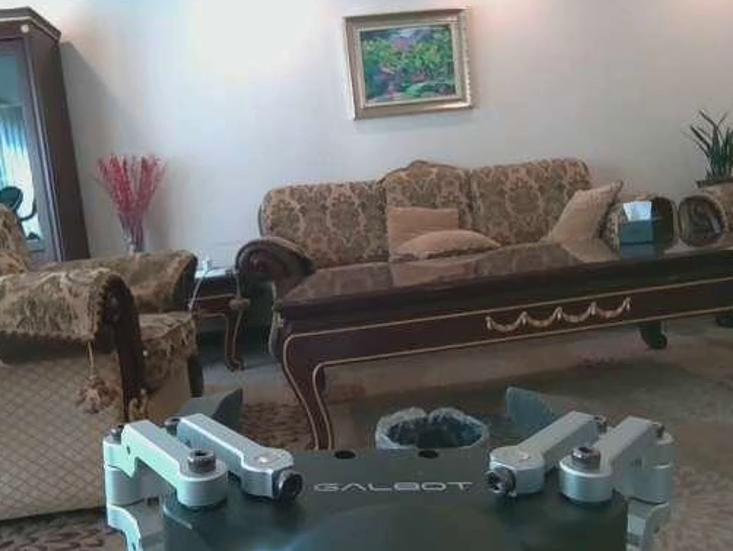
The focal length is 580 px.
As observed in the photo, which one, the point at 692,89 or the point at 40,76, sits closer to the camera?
the point at 40,76

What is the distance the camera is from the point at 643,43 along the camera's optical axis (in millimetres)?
3974

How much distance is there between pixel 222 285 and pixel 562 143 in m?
2.502

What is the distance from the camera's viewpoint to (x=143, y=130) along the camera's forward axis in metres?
3.657

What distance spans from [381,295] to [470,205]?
2.108m

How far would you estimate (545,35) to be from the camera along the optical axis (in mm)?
3896

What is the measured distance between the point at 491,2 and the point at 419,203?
149.7 centimetres

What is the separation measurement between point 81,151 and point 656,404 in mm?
3489

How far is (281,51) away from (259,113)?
1.390 ft

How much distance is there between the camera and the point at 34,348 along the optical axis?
1.342 m

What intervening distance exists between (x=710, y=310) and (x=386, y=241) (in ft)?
6.435

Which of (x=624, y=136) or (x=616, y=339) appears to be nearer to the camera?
(x=616, y=339)

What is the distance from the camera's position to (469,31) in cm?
384.0

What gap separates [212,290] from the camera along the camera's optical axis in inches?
116.23

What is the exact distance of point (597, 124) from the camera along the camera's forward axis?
3979 mm

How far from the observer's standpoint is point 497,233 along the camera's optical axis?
140.48 inches

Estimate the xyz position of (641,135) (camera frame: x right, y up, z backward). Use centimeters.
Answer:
(189.8, 96.8, -401.6)

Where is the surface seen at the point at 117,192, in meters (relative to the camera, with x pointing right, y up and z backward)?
(-1.524, 0.509, -3.453)

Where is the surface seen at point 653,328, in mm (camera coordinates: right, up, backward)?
(1262, -232, -2576)

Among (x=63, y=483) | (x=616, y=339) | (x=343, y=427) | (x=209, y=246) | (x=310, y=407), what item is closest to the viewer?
(x=63, y=483)

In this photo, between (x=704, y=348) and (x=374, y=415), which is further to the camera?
(x=704, y=348)

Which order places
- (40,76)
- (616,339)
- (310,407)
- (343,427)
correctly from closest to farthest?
1. (310,407)
2. (343,427)
3. (616,339)
4. (40,76)

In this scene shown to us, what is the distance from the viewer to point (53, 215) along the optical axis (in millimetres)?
3233
